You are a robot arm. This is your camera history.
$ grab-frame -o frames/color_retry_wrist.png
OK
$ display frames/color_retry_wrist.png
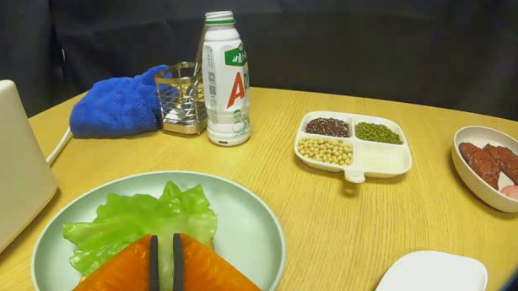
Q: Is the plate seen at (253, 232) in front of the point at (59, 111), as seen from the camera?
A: yes
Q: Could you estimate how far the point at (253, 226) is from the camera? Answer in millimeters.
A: approximately 240 millimetres
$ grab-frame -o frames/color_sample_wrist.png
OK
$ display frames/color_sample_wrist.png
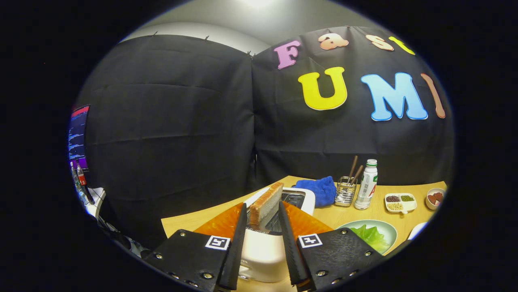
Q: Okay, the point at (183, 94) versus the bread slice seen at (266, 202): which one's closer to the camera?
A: the bread slice seen at (266, 202)
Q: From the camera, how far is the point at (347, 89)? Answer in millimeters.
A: approximately 525 millimetres
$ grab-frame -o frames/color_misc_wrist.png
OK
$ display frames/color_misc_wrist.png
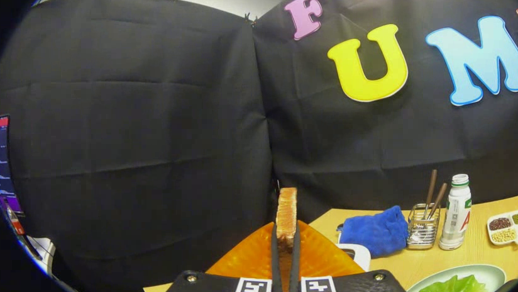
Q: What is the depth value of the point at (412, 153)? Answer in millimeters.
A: approximately 523 millimetres
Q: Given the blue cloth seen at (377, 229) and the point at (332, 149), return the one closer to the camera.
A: the blue cloth seen at (377, 229)
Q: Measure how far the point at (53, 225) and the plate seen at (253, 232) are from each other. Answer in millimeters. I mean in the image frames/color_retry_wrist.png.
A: approximately 187 millimetres
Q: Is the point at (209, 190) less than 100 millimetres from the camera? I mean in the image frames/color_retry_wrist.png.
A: no
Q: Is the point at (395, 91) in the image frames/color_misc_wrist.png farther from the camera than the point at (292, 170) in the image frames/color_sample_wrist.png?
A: no
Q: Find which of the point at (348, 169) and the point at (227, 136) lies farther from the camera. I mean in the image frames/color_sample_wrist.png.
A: the point at (227, 136)
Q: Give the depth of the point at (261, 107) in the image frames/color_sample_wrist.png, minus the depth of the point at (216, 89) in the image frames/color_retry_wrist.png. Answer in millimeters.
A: 658 millimetres
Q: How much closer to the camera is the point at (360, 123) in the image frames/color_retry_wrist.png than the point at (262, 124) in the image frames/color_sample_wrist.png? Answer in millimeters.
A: 603 millimetres
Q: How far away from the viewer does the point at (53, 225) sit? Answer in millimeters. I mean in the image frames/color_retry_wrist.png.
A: approximately 196 millimetres
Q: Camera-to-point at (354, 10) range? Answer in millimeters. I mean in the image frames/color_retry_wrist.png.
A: approximately 450 millimetres
